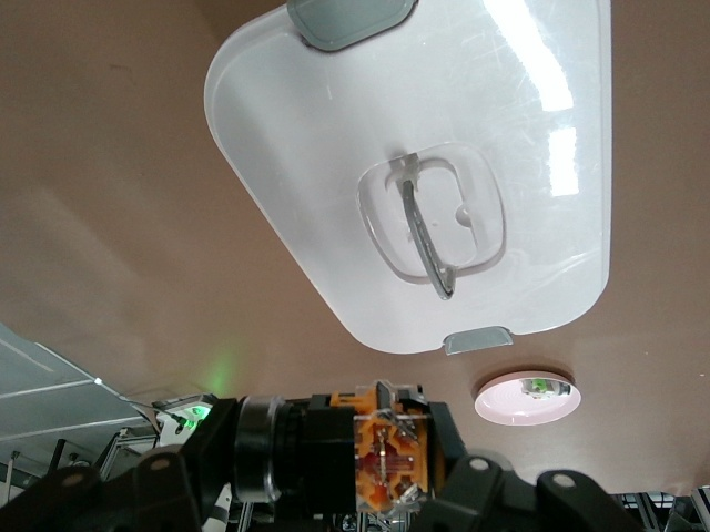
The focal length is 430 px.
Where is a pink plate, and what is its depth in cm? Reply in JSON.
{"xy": [524, 398], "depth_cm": 76.9}
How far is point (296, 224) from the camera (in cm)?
32.5
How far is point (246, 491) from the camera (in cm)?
13.2
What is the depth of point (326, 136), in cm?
26.8
